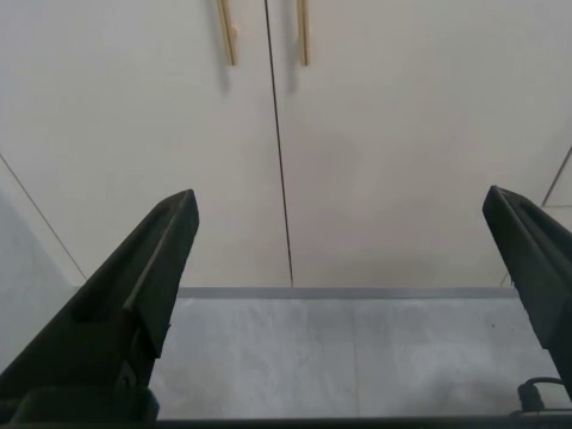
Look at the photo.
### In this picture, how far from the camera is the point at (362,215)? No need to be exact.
Around 0.61 m

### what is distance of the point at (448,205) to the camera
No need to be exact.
Around 0.59 m

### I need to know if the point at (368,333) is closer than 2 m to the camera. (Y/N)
Y

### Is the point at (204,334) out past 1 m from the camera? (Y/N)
N

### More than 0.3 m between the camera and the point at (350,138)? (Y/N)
Y

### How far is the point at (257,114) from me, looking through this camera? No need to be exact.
Around 0.49 m

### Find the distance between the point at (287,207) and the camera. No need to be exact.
Around 0.60 m

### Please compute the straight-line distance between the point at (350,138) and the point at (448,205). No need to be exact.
Around 0.20 m

